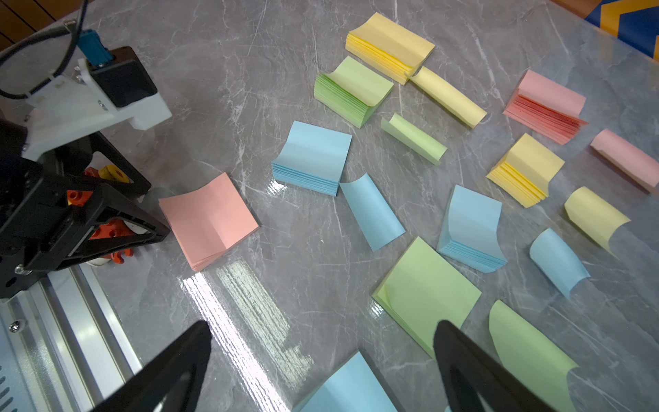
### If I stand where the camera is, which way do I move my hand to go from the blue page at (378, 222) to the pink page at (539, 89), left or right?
right

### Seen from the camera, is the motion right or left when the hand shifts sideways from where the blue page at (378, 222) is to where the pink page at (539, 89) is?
right

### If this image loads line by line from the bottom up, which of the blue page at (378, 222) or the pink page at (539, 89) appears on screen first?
the blue page

